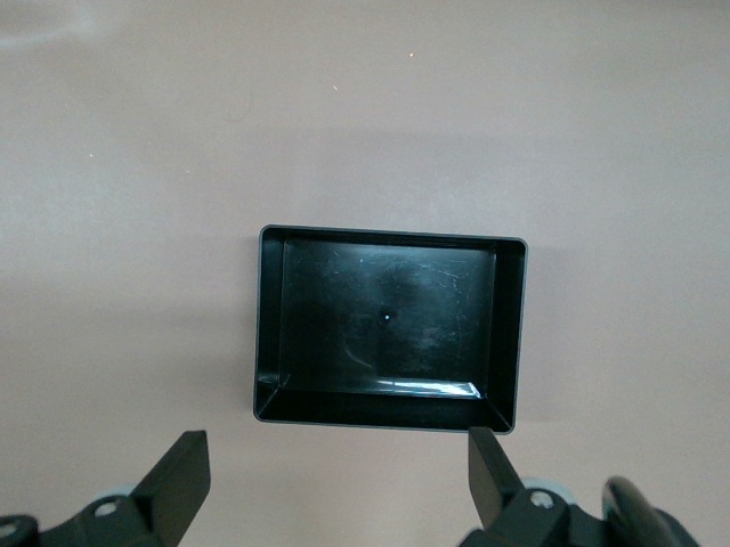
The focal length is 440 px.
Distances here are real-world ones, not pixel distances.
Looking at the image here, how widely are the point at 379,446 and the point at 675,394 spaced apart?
0.434m

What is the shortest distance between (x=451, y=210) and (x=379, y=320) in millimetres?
187

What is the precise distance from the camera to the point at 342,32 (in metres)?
0.609

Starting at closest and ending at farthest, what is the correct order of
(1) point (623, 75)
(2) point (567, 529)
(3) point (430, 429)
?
(2) point (567, 529)
(3) point (430, 429)
(1) point (623, 75)

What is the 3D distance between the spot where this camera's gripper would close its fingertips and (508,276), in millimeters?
463

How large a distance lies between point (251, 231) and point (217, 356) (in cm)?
18.6

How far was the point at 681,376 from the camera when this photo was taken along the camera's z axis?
628 millimetres

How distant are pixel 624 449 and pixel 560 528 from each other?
0.664 metres

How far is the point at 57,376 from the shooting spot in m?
0.636

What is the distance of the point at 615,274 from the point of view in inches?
24.54

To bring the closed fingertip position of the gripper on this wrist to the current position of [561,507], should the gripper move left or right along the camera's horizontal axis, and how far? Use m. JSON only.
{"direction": "right", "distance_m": 0.055}

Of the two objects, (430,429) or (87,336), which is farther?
(87,336)

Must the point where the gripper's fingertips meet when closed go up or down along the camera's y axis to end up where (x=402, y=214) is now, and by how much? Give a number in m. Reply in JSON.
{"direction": "up", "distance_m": 0.145}

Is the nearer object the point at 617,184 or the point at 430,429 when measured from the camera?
the point at 430,429

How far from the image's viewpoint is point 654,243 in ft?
2.033

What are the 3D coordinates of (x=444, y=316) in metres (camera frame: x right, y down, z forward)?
(0.109, 0.058, 0.629)

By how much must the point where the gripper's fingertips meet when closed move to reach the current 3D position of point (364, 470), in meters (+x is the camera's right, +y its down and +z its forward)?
(0.006, 0.225, 0.479)

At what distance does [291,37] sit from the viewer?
0.610 m

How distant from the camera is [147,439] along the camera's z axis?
0.641 meters

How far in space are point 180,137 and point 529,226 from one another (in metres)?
0.508

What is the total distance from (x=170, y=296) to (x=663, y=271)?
703 millimetres

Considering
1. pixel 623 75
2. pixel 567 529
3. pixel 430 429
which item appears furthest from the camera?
pixel 623 75

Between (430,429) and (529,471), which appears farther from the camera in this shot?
(529,471)

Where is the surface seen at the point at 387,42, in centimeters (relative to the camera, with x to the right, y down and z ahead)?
(2.7, -32.3, 60.9)

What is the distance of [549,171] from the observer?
24.30 inches

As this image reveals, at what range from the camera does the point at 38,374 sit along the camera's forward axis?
63.6 centimetres

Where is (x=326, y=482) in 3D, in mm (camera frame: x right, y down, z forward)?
(-60, 304, 644)
